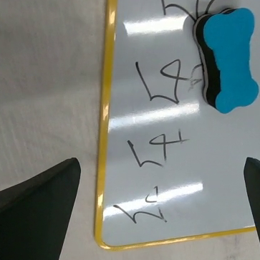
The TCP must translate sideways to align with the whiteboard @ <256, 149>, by nine centimetres to the right.
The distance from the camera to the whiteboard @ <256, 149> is twenty-seven centimetres.
